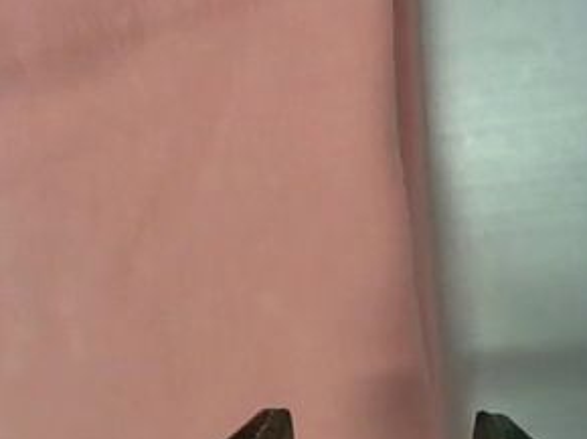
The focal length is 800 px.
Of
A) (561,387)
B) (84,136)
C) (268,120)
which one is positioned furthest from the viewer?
(84,136)

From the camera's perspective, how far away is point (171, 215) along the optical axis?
210mm

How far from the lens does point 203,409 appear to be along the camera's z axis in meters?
0.21

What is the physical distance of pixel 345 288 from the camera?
0.628 feet

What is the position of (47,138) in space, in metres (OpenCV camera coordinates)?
(-0.065, -0.021, 0.224)

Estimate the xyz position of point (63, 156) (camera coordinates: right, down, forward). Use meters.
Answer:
(-0.060, -0.016, 0.222)

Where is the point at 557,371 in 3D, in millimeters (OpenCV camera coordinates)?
(61, 35, 176)

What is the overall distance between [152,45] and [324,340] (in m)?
0.08

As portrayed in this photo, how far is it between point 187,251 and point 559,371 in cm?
9.8

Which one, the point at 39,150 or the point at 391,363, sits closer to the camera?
the point at 391,363

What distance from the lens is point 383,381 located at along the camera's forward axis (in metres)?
0.19

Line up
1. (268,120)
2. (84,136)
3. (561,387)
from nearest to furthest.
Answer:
1. (561,387)
2. (268,120)
3. (84,136)

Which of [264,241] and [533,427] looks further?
[264,241]

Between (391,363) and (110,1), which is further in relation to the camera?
(110,1)

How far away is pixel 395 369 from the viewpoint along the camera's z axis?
188 mm

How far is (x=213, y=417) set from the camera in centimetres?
21.0

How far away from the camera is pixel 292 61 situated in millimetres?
191

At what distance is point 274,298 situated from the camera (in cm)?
20.0

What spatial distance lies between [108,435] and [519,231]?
5.03 inches

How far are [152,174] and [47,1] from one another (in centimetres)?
5.2

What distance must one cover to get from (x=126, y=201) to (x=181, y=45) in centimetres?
4.2

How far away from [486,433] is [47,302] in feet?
0.48

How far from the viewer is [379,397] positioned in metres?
0.19
